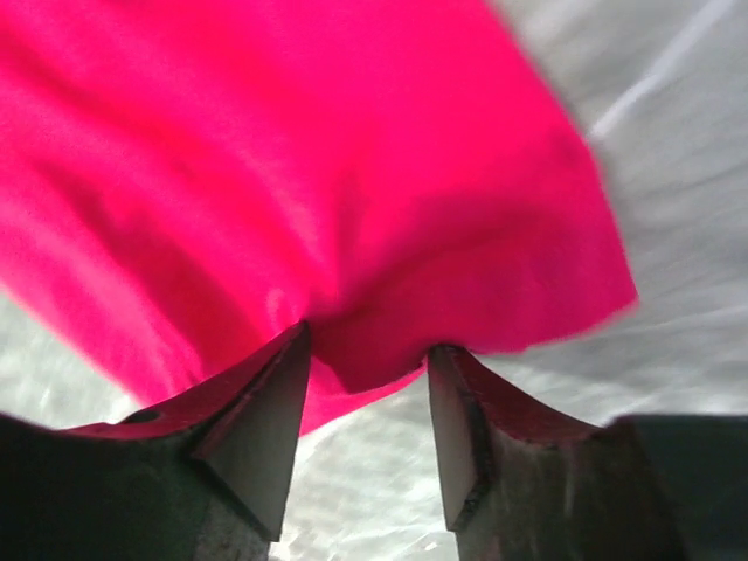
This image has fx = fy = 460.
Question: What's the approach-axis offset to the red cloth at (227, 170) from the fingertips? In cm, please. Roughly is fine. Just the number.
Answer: 3

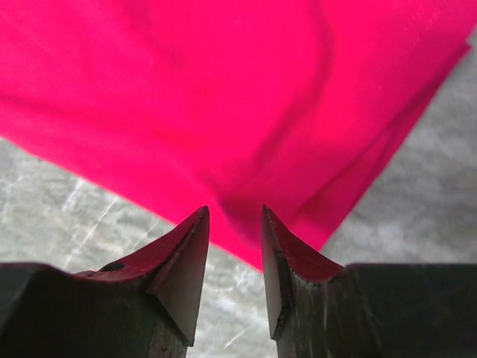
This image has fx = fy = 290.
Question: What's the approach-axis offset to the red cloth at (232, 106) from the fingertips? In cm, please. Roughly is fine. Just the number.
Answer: 5

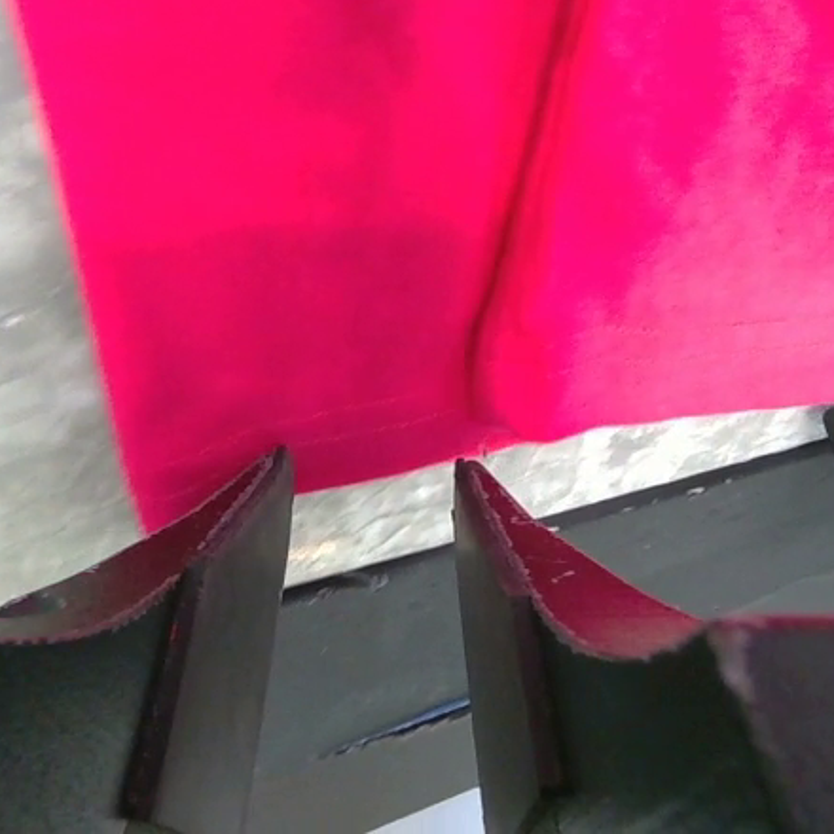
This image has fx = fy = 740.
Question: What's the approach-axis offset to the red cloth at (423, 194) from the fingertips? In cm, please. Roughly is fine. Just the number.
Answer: 3

